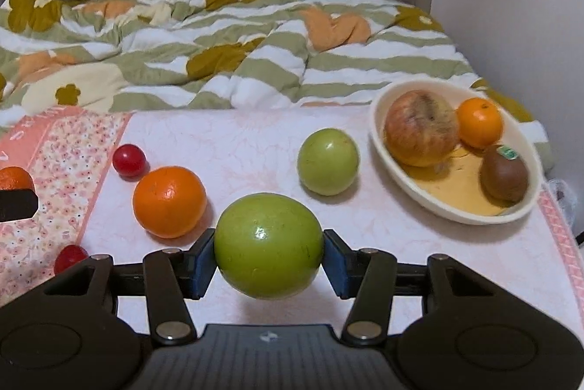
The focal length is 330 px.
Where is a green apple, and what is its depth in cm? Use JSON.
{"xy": [268, 241], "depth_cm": 11.4}
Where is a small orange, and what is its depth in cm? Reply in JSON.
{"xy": [169, 200], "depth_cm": 22.6}
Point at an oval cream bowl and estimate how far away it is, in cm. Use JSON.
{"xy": [455, 94], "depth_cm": 33.9}
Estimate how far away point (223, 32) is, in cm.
85.2
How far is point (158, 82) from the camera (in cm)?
70.8
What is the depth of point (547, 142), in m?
0.453
